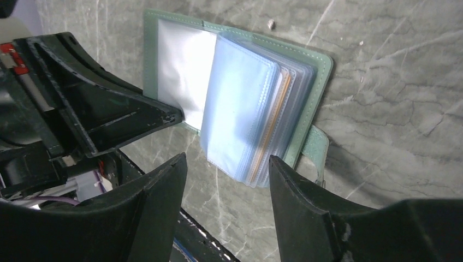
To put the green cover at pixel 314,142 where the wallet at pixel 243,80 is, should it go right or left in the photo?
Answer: left
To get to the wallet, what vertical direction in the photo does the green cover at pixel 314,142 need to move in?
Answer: up
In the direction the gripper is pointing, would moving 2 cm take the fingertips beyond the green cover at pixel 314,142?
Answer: yes
